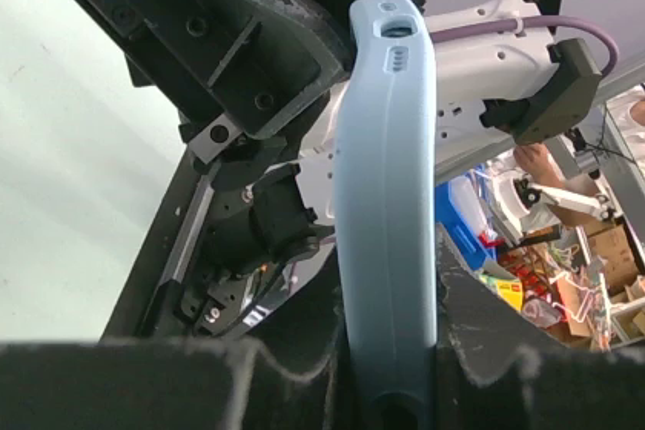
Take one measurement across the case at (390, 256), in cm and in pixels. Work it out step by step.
Real span ~ 1.3 cm
Edges: (338, 256), (434, 256)
Apparent span = 434 - 338 = 96 px
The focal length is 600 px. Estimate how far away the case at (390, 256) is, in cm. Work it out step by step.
Distance from the camera = focal length * real span / apparent span = 600 * 1.3 / 96 = 8.1 cm
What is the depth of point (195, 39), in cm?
18.8
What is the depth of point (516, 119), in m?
0.479
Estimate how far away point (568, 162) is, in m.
1.100
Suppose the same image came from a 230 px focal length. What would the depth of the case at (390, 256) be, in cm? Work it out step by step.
Distance from the camera = focal length * real span / apparent span = 230 * 1.3 / 96 = 3.1 cm
